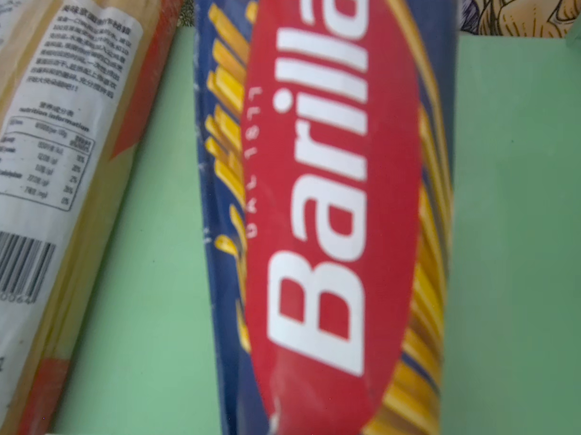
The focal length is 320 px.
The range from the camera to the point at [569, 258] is 12.1 cm.
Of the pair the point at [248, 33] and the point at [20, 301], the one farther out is the point at [20, 301].
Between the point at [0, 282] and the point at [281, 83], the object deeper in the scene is the point at [0, 282].
